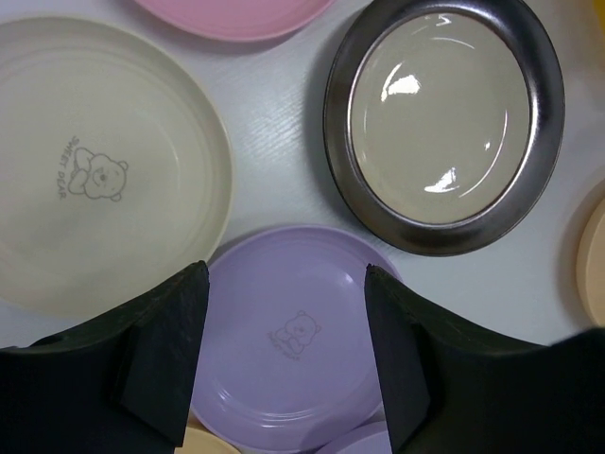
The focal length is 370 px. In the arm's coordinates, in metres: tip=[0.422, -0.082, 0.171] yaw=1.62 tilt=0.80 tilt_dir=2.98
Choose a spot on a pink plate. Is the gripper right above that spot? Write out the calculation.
Pink plate: pixel (219, 19)
Going straight down, the gripper lands at: (257, 234)
Gap right in the picture ≈ -0.024 m
Gap up in the picture ≈ 0.155 m
Picture right, in the arm's axes = (cos(yaw), sin(yaw)) = (cos(1.62), sin(1.62)) = (-0.049, 0.999)
Picture up, in the arm's axes = (-sin(yaw), cos(yaw)) = (-0.999, -0.049)
Move = gap right × picture right + gap up × picture up = -0.024 × (-0.049, 0.999) + 0.155 × (-0.999, -0.049) = (-0.154, -0.032) m
New position = tip + move = (0.422, -0.082) + (-0.154, -0.032) = (0.268, -0.114) m
Distance to move = √((-0.154)² + (-0.032)²) = 0.157 m
Lined up (within 0.02 m)? 0.157 ≥ 0.02, so no
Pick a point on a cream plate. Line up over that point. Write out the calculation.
Cream plate: pixel (116, 180)
Going straight down, the gripper lands at: (257, 234)
Gap right in the picture ≈ -0.100 m
Gap up in the picture ≈ 0.041 m
Picture right, in the arm's axes = (cos(yaw), sin(yaw)) = (cos(1.62), sin(1.62)) = (-0.049, 0.999)
Picture up, in the arm's axes = (-sin(yaw), cos(yaw)) = (-0.999, -0.049)
Move = gap right × picture right + gap up × picture up = -0.100 × (-0.049, 0.999) + 0.041 × (-0.999, -0.049) = (-0.036, -0.102) m
New position = tip + move = (0.422, -0.082) + (-0.036, -0.102) = (0.386, -0.184) m
Distance to move = √((-0.036)² + (-0.102)²) = 0.108 m
Lined up before moving (within 0.02 m)? 0.108 ≥ 0.02, so no
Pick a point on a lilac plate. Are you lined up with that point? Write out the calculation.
Lilac plate: pixel (286, 378)
Going straight down, the gripper lands at: (257, 234)
Gap right in the picture ≈ 0.026 m
Gap up in the picture ≈ -0.131 m
Picture right, in the arm's axes = (cos(yaw), sin(yaw)) = (cos(1.62), sin(1.62)) = (-0.049, 0.999)
Picture up, in the arm's axes = (-sin(yaw), cos(yaw)) = (-0.999, -0.049)
Move = gap right × picture right + gap up × picture up = 0.026 × (-0.049, 0.999) + (-0.131) × (-0.999, -0.049) = (0.130, 0.032) m
New position = tip + move = (0.422, -0.082) + (0.130, 0.032) = (0.552, -0.050) m
Distance to move = √(0.130² + 0.032²) = 0.134 m
Lined up (within 0.02 m)? 0.134 ≥ 0.02, so no
